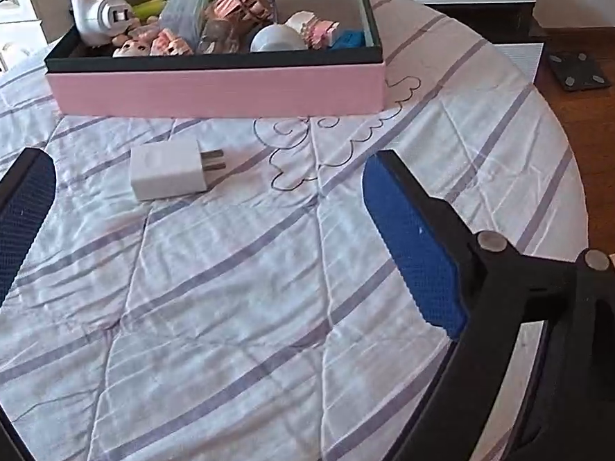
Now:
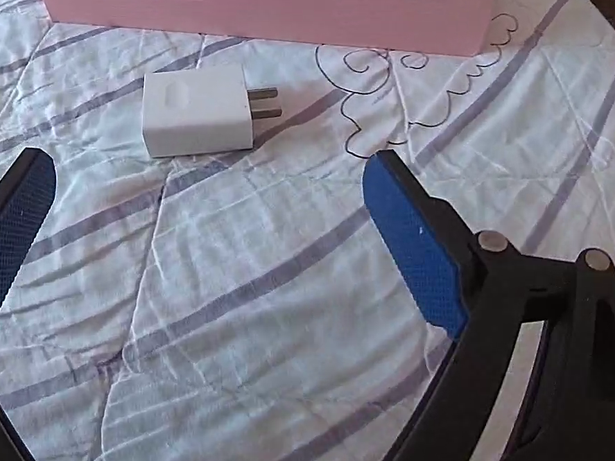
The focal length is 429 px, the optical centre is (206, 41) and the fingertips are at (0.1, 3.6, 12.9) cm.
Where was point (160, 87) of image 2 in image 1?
[141, 154]
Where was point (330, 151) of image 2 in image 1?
[260, 189]
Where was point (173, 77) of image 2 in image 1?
[150, 148]
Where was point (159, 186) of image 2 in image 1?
[144, 218]
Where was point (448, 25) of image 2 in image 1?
[354, 94]
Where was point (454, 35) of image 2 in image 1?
[360, 100]
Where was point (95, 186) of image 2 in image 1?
[100, 220]
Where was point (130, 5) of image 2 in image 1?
[119, 100]
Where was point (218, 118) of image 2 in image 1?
[181, 171]
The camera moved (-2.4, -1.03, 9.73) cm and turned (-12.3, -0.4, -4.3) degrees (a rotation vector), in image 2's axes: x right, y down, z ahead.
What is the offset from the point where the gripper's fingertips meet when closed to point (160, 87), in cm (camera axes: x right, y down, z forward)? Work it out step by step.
Match in image 1: (141, 154)
Lens distortion: too large to triangulate
Depth ≈ 20.1 cm
Right of the camera = (x - centre x) * depth / focal length = (160 - 206) * 20.1 / 429 = -2.2 cm
Down from the camera = (y - centre y) * depth / focal length = (87 - 41) * 20.1 / 429 = 2.2 cm
From the fingertips = (right, down, depth) - fingertips = (-2.2, 2.2, 20.1) - (0.1, 3.6, 12.9) = (-2.3, -1.4, 7.2) cm
Is that point where the fingertips would close? no
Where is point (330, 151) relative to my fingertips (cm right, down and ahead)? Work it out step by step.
Match in image 1: (260, 189)
Lens distortion: small
Without the rotation = (260, 189) rotated by (12.3, 0.4, 4.3) degrees = (253, 95)
Disparity in x = 253 - 330 = -77 px
Pixels from centre = 253 - 206 = 47 px
Depth = (focal length * move right - pixels from centre * move ahead) / disparity = (429 * (-2.4) - 47 * 9.73) / (-77) = (-1029.6 - 457.31) / (-77) = -1486.91 / (-77) = 19.3 cm
Right of the camera ≈ 5.9 cm
Down from the camera ≈ 5.3 cm
From the fingertips = (right, down, depth) - fingertips = (5.9, 5.3, 19.3) - (0.1, 3.6, 12.9) = (5.8, 1.7, 6.4) cm
Is that point where the fingertips would close? no
